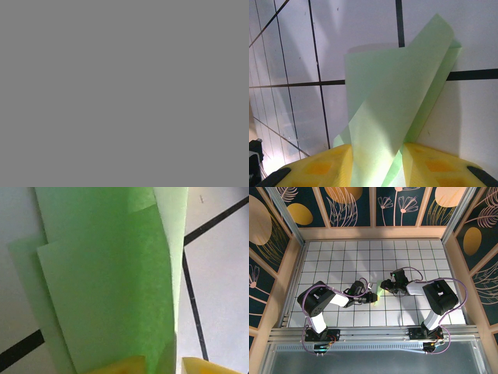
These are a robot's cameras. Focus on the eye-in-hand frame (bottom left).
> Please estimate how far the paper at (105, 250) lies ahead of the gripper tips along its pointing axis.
1.2 cm.
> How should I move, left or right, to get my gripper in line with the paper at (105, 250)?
Left.
